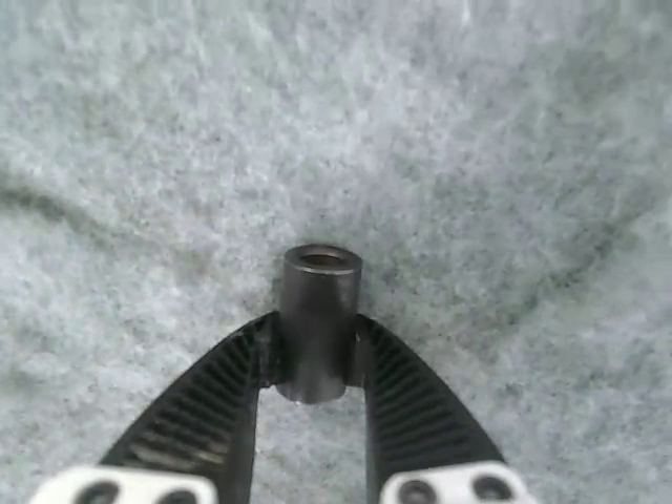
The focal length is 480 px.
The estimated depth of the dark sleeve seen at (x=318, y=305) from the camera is 109 millimeters.
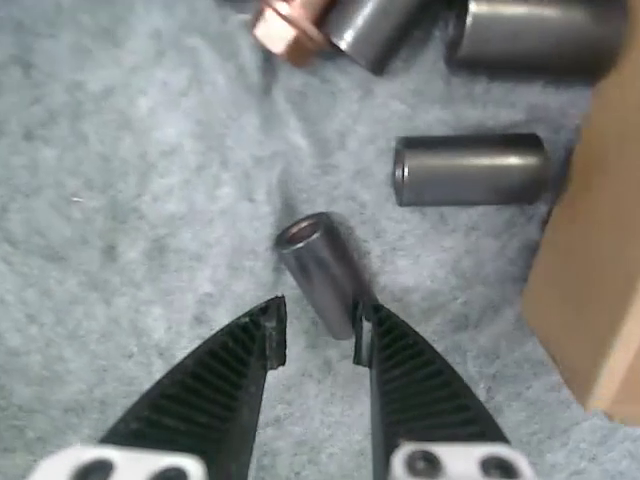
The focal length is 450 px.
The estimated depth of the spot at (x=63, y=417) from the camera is 173 millimeters.
